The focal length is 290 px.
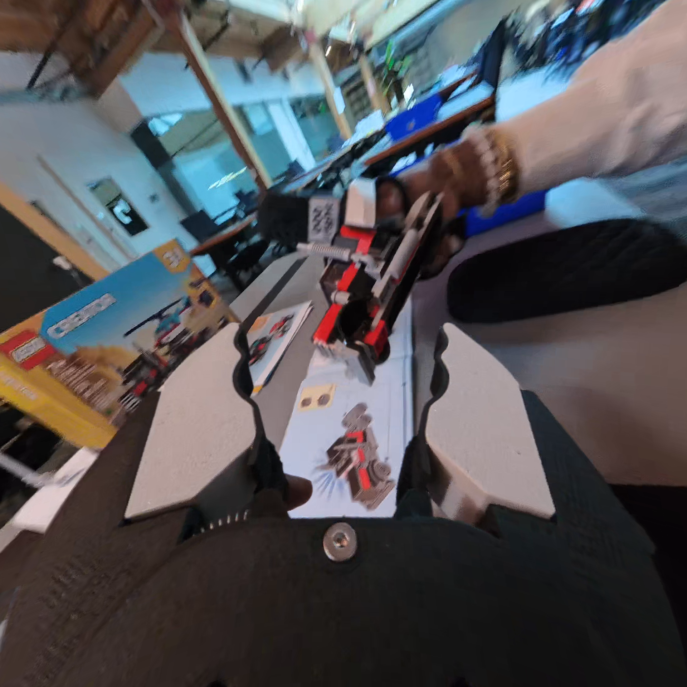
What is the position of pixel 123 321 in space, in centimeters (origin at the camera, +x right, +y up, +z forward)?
(-26.9, 2.7, 35.2)

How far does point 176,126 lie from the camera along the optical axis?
4513mm

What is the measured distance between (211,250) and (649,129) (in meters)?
2.781

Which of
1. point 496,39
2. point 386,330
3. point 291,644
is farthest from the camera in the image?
point 496,39

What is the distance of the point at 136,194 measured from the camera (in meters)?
4.451

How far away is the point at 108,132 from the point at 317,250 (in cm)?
606.8

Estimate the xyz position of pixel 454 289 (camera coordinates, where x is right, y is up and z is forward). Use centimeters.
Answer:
(12.0, 5.9, 31.4)

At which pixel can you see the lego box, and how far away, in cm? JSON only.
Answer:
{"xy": [93, 353], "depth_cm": 32.0}

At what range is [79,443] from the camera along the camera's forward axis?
326 millimetres

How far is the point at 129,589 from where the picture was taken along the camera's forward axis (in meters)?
0.047

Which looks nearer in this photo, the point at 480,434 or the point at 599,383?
the point at 480,434

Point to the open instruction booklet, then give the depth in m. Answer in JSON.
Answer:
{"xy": [357, 427], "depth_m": 0.247}

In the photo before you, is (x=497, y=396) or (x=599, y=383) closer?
(x=497, y=396)

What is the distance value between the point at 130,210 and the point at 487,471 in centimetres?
578.9

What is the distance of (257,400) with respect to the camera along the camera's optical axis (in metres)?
0.351

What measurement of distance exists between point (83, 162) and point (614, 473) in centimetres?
583.5

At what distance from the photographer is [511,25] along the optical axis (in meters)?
4.289

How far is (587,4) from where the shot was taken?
3874 millimetres

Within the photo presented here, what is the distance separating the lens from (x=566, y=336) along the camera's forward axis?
0.227 metres

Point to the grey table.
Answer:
[539,390]
